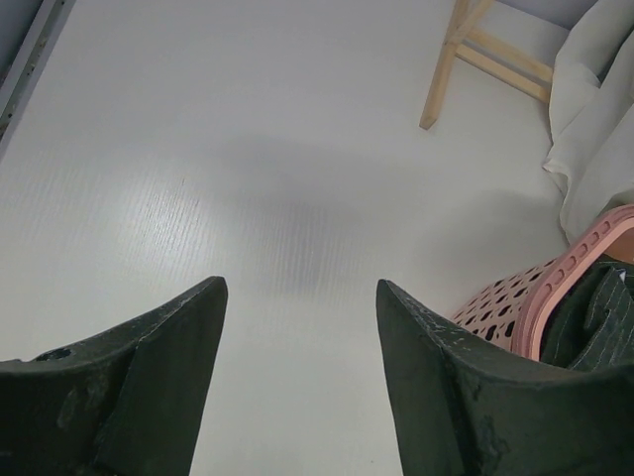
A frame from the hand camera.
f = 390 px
camera to the surface at (63,424) distance pls
58 millimeters

If I drew a straight line from the surface at (360,159) to the surface at (328,44), how long would it be?
155 millimeters

Is the surface at (141,416) more remote from the camera than the surface at (328,44)?
no

What depth would a depth sensor at the camera report for the surface at (360,159)?
435 millimeters

distance camera the surface at (363,207)
420 millimeters

